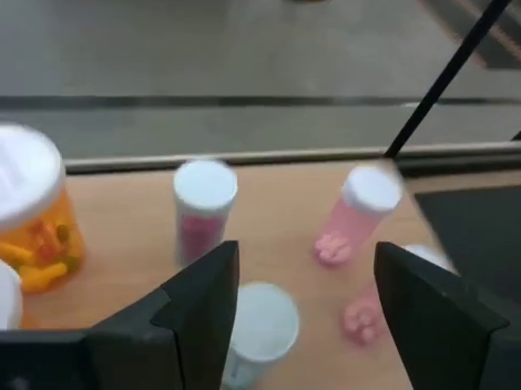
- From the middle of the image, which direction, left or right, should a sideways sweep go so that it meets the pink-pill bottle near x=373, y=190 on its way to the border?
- right
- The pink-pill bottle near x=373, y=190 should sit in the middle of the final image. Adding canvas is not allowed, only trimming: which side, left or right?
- left
